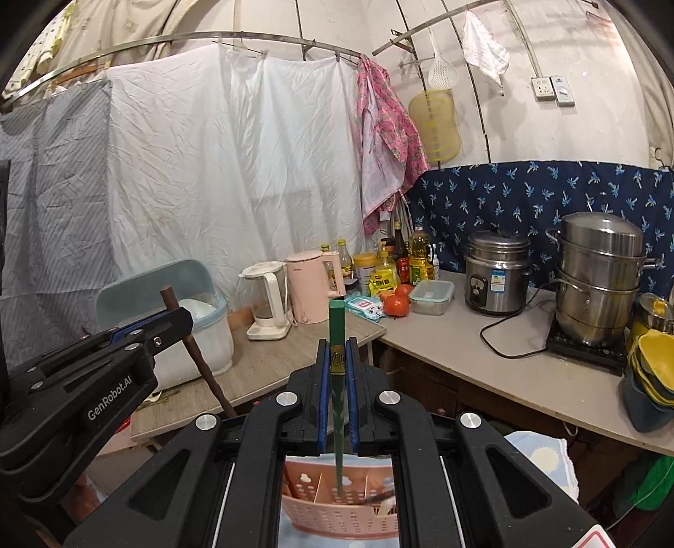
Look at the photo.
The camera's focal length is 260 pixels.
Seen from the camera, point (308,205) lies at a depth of 102.7 cm.
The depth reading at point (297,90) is 87.7 cm.
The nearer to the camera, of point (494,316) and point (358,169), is point (494,316).
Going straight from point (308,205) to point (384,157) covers 44.8 cm.
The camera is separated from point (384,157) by 111.9 cm.
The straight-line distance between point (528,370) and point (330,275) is 68.9 cm.
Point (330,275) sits 89.8 cm from the camera.
